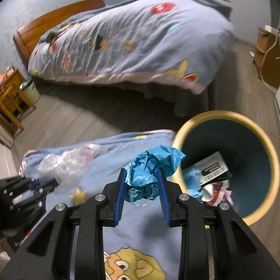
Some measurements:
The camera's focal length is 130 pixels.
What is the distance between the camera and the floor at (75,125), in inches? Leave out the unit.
28.9
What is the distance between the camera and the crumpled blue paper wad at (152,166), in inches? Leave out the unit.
5.0
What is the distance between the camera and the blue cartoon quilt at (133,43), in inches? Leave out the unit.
13.1
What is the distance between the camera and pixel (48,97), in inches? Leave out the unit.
42.8
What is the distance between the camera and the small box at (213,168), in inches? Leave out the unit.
13.9
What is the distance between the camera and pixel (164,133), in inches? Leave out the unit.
12.0
